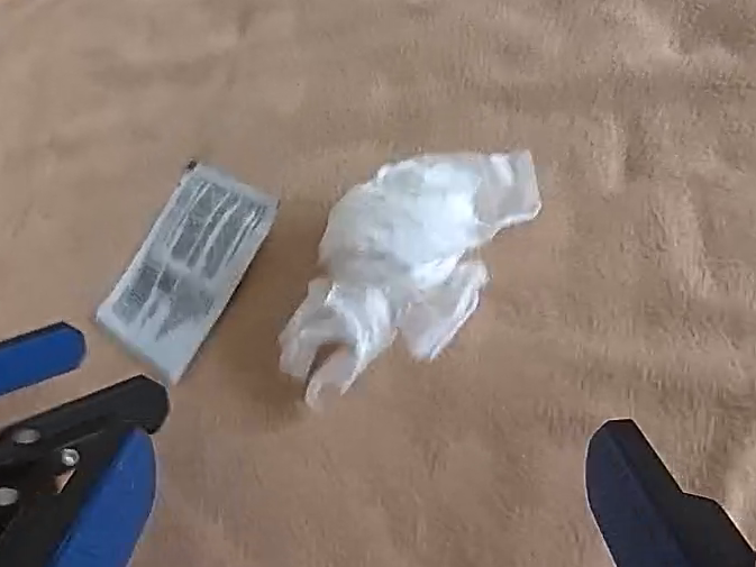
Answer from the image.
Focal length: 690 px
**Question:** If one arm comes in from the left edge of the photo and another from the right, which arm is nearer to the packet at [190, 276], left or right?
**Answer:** Left

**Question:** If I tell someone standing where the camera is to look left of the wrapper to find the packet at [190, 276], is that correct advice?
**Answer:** Yes

